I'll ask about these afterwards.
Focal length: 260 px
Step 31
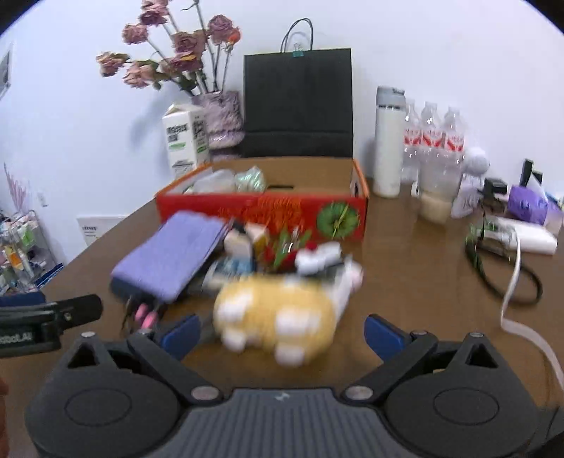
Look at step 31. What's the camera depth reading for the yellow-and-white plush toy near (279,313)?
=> 18.4 cm
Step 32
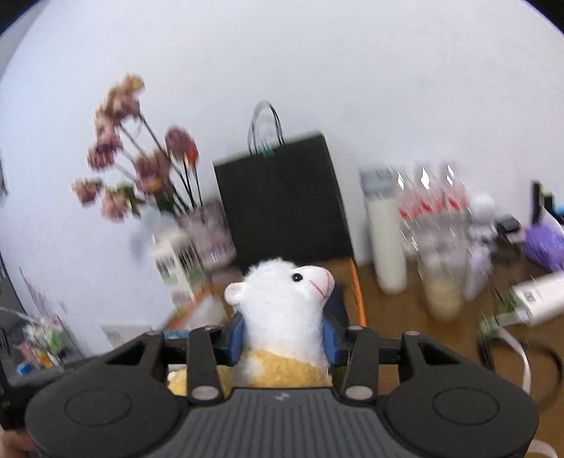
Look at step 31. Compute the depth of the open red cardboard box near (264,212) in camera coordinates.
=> 36.1 cm
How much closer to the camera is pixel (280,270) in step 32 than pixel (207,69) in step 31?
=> 35.6 cm
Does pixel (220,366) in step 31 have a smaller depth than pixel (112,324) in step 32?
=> yes
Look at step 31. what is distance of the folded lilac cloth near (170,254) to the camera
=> 28.8 cm
